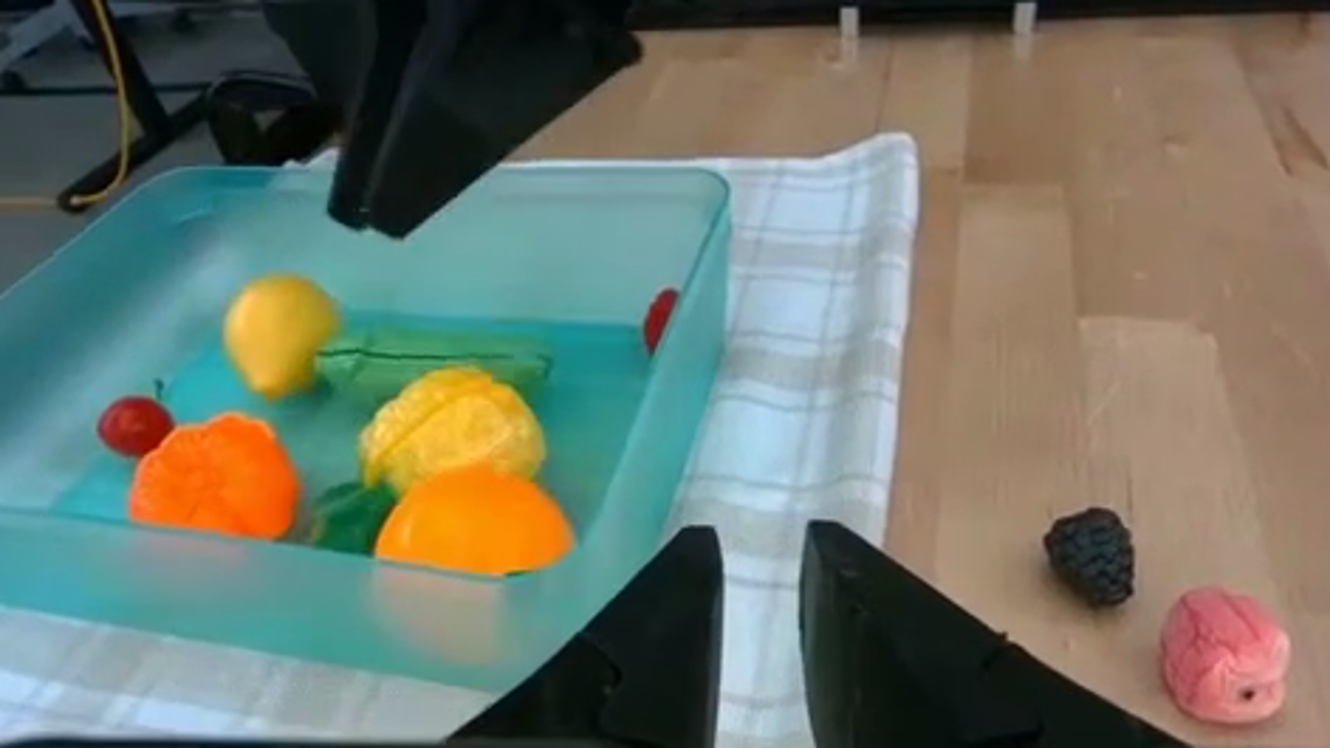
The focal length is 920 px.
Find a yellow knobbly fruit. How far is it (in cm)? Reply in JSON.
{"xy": [456, 421], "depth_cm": 28.0}
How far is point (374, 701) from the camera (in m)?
0.26
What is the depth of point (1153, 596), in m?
0.26
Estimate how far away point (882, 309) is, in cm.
34.9
